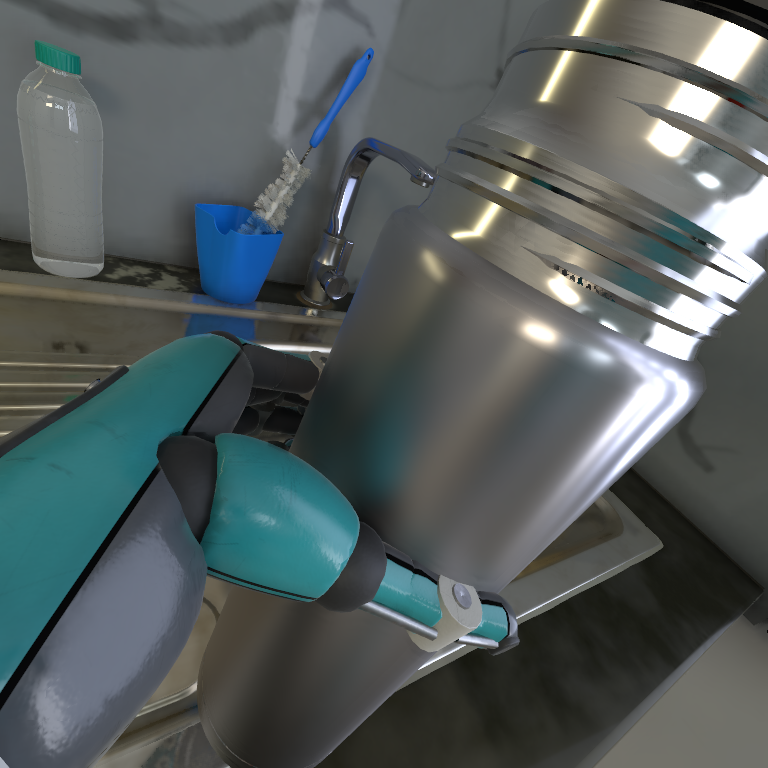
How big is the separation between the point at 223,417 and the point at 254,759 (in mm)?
136

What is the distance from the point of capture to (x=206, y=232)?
0.466 m

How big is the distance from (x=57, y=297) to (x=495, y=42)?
630 millimetres

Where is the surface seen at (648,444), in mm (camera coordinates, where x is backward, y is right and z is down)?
(-64, 43, 10)

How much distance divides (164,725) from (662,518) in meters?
0.535

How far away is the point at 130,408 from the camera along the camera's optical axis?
5.4 centimetres

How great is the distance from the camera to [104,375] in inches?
13.56

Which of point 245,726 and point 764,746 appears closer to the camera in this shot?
point 245,726

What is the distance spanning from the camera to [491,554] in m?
0.072

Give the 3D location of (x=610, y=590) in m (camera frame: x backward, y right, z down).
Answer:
(-0.356, 0.204, 0.186)

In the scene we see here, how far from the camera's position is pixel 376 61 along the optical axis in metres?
0.491

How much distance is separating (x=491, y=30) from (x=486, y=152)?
656 millimetres

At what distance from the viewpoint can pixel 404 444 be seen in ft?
0.214

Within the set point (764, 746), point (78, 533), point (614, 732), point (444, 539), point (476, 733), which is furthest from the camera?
point (764, 746)

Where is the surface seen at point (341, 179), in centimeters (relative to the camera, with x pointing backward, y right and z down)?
(-51.6, -5.6, -26.8)

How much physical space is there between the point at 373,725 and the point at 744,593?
449 mm

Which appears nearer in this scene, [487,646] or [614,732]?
[487,646]

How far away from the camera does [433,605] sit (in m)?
0.070

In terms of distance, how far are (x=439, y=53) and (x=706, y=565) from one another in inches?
27.59

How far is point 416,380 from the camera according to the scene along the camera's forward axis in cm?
6.1

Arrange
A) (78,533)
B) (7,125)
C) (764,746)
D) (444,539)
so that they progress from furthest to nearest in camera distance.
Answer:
1. (764,746)
2. (7,125)
3. (444,539)
4. (78,533)

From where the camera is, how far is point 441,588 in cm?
7.2

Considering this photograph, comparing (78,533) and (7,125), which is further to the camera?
(7,125)
